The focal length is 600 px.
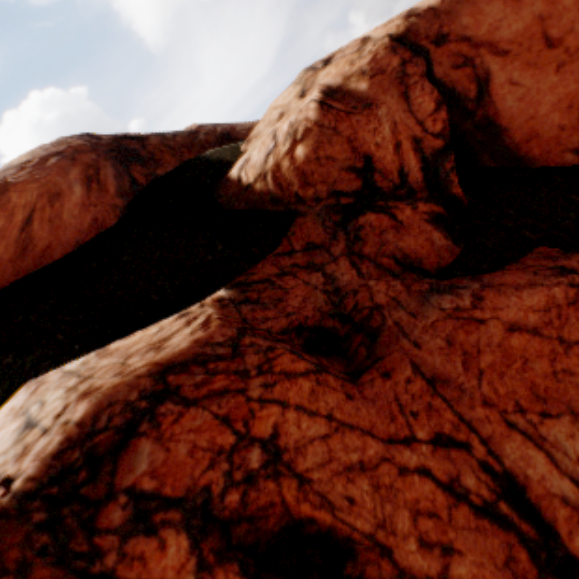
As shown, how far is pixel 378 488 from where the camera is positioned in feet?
12.2

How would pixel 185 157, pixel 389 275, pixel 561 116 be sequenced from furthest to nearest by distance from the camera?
1. pixel 185 157
2. pixel 561 116
3. pixel 389 275

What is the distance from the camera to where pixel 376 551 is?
343 cm

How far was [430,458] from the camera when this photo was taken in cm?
404

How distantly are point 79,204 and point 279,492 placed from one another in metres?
4.96

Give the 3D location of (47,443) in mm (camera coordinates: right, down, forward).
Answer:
(-1334, 832, 3434)

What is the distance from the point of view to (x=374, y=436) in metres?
4.04

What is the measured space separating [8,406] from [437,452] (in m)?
3.01

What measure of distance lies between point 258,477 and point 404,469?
1053 millimetres

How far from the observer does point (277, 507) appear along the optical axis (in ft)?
11.0

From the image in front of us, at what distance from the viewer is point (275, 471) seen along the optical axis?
3454 mm

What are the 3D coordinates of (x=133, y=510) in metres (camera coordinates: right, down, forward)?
(-0.77, 1.08, 3.11)

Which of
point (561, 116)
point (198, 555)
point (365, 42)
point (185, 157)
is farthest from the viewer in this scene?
point (185, 157)

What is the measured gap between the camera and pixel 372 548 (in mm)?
3434

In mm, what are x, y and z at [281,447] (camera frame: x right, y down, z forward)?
(-45, 895, 3580)

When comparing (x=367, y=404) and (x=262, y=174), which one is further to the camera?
(x=262, y=174)

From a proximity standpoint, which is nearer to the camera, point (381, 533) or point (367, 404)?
point (381, 533)

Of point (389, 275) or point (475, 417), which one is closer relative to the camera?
point (475, 417)

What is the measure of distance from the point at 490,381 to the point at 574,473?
0.80 m

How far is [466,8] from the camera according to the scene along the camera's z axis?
7161mm

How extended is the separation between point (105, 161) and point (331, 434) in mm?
5935

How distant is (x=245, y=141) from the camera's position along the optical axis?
336 inches

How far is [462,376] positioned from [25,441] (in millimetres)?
2993
